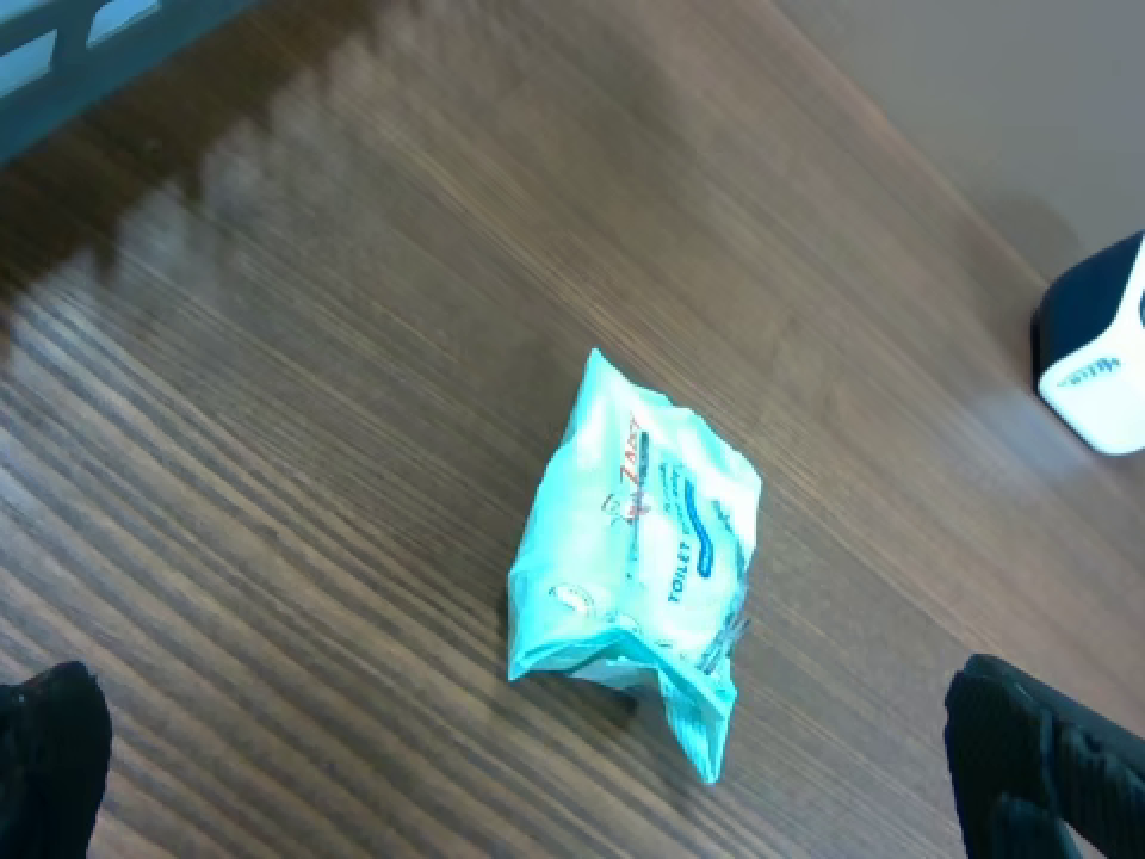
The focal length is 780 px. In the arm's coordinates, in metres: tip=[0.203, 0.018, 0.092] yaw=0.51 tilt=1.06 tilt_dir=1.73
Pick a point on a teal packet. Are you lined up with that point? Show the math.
Teal packet: pixel (626, 581)
Where the gripper would land if lowered vertically: (291, 772)
Gap right in the picture ≈ 0.074 m
Gap up in the picture ≈ 0.050 m
Picture right, in the arm's axes = (cos(yaw), sin(yaw)) = (cos(0.51), sin(0.51)) = (0.873, 0.488)
Picture up, in the arm's axes = (-sin(yaw), cos(yaw)) = (-0.488, 0.873)
Move = gap right * picture right + gap up * picture up = 0.074 * (0.873, 0.488) + 0.050 * (-0.488, 0.873) = (0.040, 0.080) m
New position = tip + move = (0.203, 0.018) + (0.040, 0.080) = (0.243, 0.098) m
Length of the move = sqrt(0.040^2 + 0.080^2) = 0.089 m
Lined up (within 0.02 m)? 0.089 >= 0.02, so no
